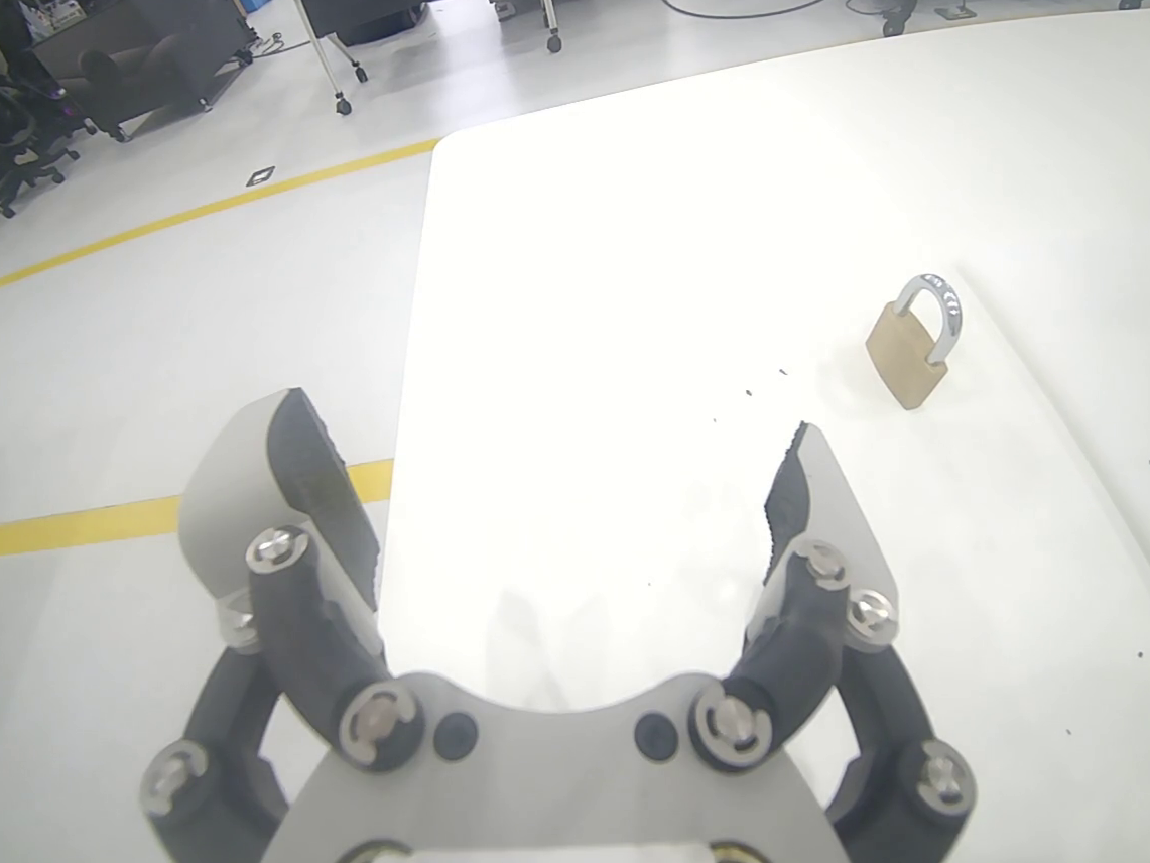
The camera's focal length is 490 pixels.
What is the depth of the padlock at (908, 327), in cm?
24.2
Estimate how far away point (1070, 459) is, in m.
0.21
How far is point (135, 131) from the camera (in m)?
3.03
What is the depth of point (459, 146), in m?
0.45
